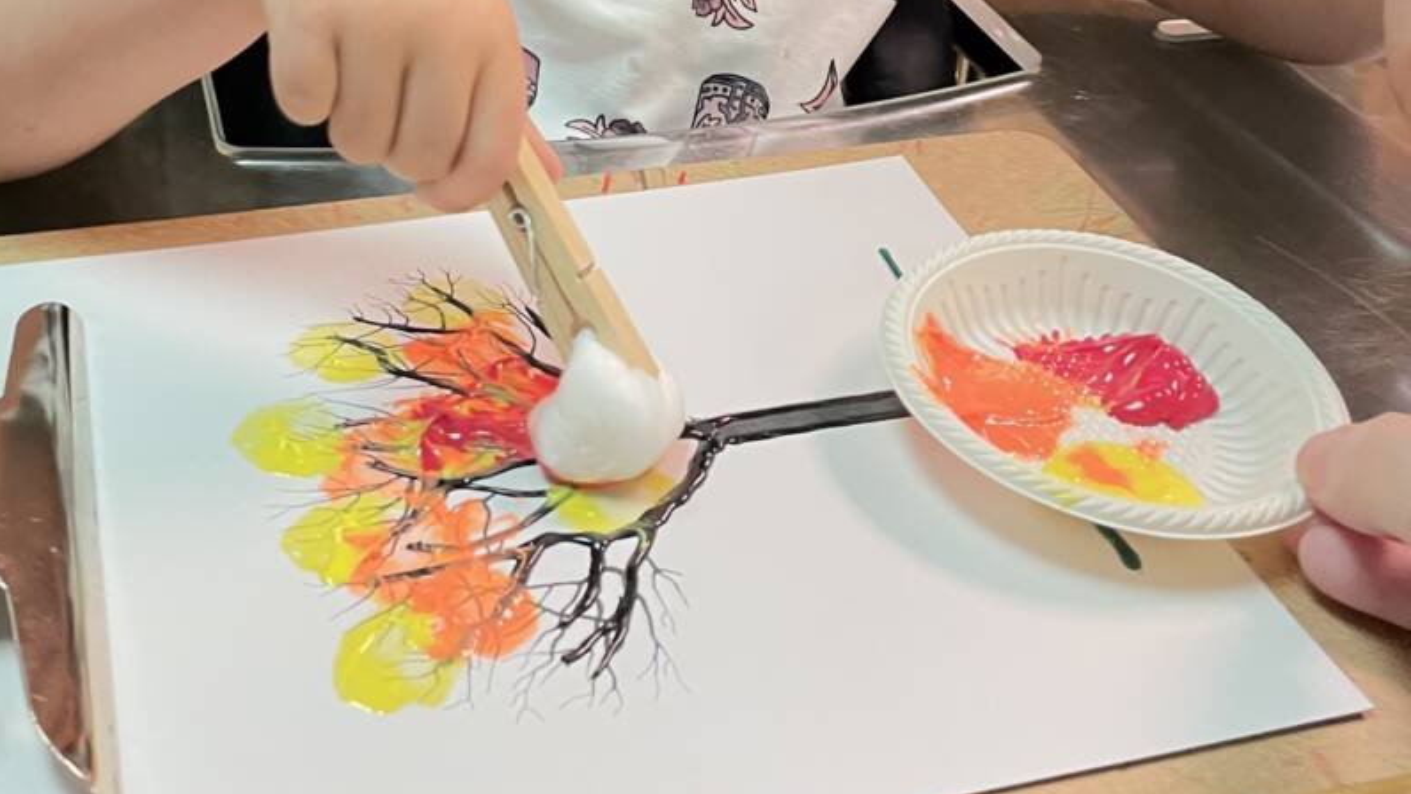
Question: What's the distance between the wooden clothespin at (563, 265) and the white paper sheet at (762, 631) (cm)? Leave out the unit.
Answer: 11.0

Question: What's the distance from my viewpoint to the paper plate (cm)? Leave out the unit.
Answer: 63.9

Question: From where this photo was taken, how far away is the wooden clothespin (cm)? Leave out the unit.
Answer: 60.9

